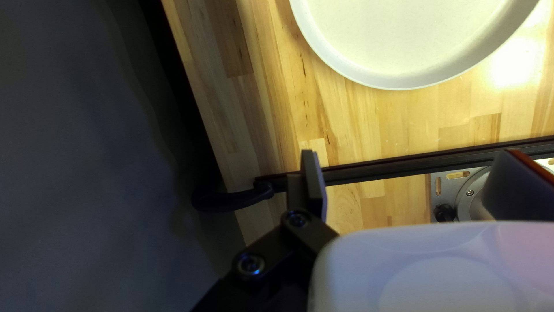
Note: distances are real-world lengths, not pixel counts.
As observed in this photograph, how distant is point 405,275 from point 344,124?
13.41 inches

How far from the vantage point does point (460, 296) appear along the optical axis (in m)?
0.062

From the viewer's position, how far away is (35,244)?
0.918 feet

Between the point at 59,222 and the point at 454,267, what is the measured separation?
0.349 m

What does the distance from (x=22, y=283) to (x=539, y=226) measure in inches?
13.91

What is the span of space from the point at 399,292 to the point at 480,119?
387mm

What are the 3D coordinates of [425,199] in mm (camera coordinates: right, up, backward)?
(209, -50, -432)

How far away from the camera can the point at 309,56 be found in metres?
0.360

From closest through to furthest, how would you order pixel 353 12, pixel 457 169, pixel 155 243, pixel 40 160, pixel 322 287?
1. pixel 322 287
2. pixel 40 160
3. pixel 353 12
4. pixel 457 169
5. pixel 155 243

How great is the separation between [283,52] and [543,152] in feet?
1.111

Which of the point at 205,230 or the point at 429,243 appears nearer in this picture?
the point at 429,243

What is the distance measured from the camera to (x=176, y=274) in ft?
1.516

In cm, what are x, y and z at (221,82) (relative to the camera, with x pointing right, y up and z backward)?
(-6.9, 10.1, -38.6)

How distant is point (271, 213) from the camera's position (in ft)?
1.561

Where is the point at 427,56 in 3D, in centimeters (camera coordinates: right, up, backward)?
(16.8, 11.9, -34.2)

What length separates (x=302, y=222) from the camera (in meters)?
0.102

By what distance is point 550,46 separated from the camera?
1.073ft

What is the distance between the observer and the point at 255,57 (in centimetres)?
36.7

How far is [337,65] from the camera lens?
34.8 cm

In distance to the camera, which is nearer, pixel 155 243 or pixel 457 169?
pixel 457 169

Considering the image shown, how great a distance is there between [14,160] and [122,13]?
0.852 ft

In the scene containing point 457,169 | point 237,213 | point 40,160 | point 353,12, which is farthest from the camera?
point 237,213
